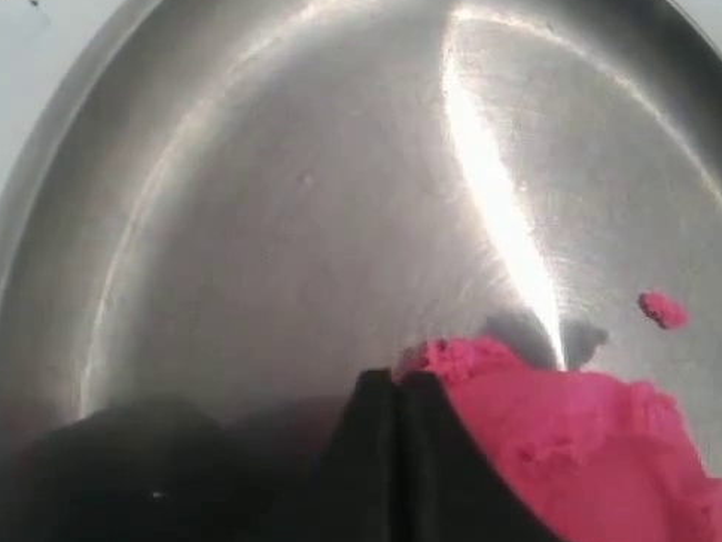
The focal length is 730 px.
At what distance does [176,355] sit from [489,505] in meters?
0.065

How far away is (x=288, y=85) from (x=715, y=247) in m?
0.149

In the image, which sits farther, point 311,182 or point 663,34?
point 663,34

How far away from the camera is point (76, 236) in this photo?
0.375 feet

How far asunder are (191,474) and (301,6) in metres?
0.094

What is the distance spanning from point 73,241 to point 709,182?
0.195 meters

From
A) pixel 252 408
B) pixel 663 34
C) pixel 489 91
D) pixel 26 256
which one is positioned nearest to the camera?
pixel 26 256

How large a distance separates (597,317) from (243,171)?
10.2 centimetres

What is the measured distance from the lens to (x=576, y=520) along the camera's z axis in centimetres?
13.4

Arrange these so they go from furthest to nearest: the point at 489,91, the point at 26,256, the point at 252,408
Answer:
the point at 489,91 → the point at 252,408 → the point at 26,256

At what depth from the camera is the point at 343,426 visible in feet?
0.320

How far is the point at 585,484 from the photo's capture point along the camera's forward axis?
0.443 ft

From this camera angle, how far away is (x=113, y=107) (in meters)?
0.120

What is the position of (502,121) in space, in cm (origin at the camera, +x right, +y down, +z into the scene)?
(3.6, -3.8, 18.5)

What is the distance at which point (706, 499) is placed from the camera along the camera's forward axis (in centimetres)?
14.1

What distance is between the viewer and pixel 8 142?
0.119 meters

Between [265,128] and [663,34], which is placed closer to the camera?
[265,128]

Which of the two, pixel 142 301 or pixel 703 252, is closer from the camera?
pixel 142 301

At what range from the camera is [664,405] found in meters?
0.147

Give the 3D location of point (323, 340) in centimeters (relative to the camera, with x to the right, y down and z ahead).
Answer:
(-0.7, 1.3, 14.3)

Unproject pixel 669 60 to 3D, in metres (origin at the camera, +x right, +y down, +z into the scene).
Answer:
(0.095, -0.065, 0.221)

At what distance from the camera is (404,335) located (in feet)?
0.502
